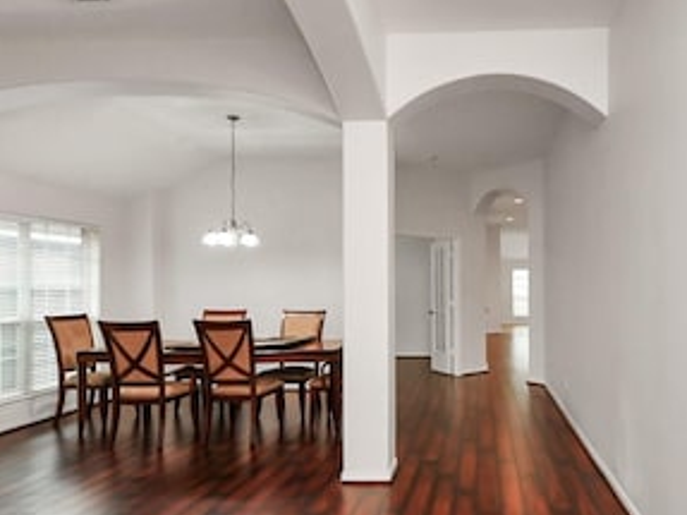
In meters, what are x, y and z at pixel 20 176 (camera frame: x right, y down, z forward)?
(-2.80, -0.72, 6.25)

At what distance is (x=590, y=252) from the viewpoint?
4.15 m

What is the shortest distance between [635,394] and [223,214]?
6016 millimetres

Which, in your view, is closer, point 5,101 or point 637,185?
point 637,185

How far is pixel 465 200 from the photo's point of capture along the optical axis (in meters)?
8.14

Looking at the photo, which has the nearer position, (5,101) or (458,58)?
(458,58)

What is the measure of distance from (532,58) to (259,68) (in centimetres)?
170

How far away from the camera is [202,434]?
5.47 metres

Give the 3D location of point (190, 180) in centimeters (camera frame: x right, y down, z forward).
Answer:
(-177, -93, 812)

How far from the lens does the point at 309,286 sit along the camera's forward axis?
7.94m

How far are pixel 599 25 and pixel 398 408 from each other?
4033 millimetres

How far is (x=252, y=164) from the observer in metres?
8.05

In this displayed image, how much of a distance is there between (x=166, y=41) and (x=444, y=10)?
179cm

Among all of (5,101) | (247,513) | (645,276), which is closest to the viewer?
(645,276)

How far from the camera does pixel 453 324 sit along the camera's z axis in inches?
312

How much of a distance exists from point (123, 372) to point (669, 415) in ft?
14.7

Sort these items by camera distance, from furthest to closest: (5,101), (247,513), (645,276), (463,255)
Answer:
(463,255) → (5,101) → (247,513) → (645,276)

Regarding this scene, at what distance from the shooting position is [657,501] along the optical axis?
2.57 meters

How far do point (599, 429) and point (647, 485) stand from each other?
47.5 inches

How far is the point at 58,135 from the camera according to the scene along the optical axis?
5.88 meters

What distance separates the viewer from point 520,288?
56.0ft

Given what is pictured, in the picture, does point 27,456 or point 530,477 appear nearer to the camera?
point 530,477

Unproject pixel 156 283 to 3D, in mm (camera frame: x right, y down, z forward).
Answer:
(-2140, 336, 8012)
